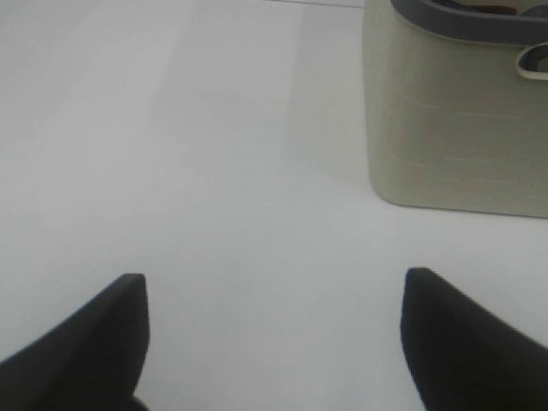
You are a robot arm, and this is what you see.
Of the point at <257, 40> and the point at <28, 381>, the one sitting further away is the point at <257, 40>.
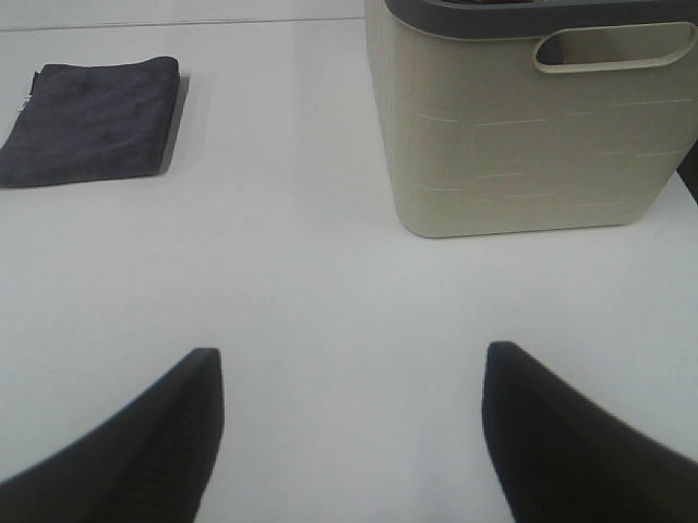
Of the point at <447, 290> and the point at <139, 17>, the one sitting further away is the point at <139, 17>.
